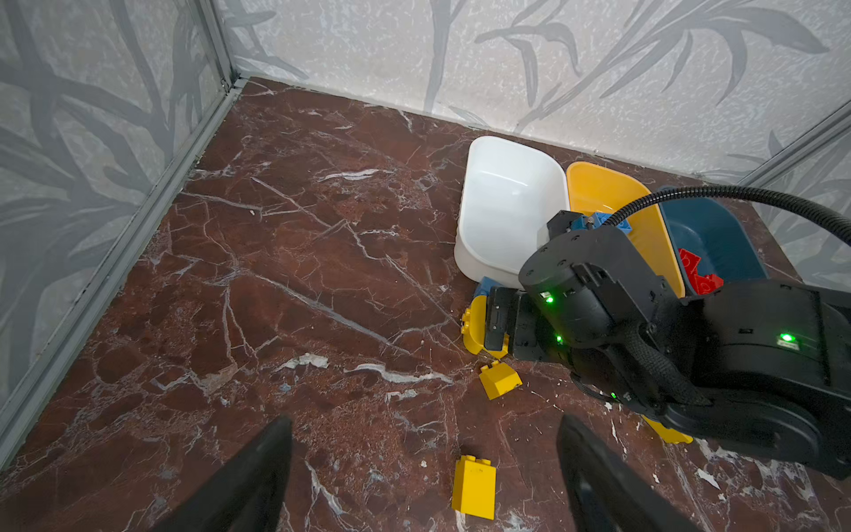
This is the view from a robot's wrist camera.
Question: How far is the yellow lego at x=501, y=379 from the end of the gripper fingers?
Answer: Approximately 26.4 centimetres.

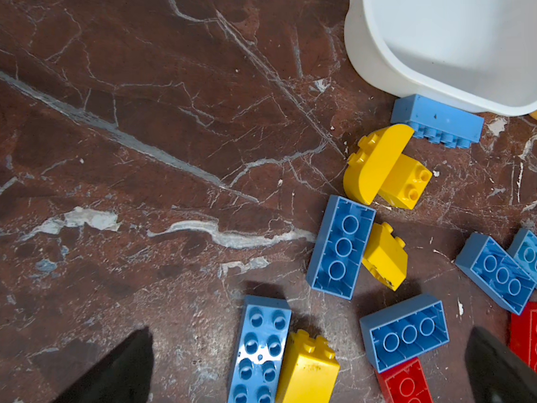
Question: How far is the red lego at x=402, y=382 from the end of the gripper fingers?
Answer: Approximately 19.6 centimetres.

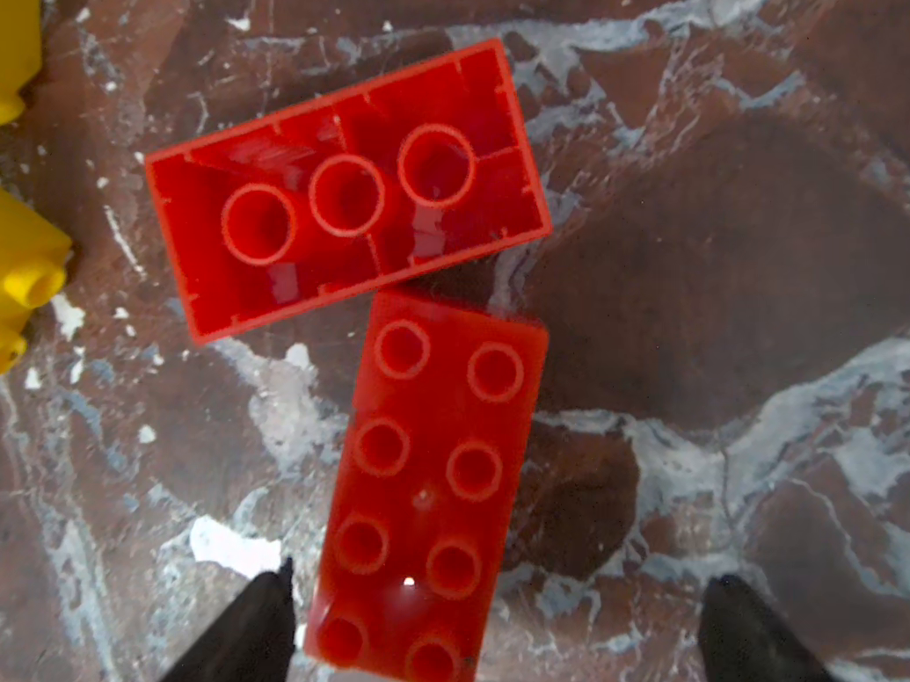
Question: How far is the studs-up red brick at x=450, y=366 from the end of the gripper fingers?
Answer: Approximately 3.5 centimetres.

